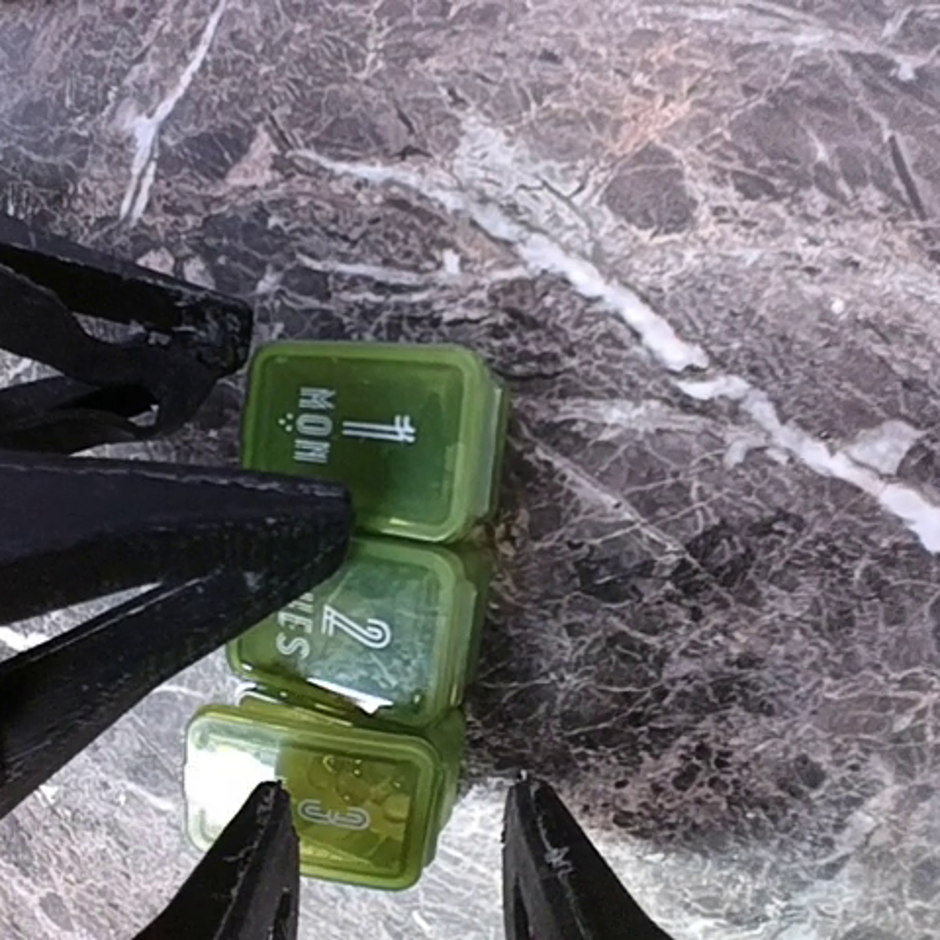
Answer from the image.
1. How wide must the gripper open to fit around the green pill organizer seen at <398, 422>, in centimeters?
2.8 cm
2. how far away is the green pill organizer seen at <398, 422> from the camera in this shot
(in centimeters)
9.7 cm
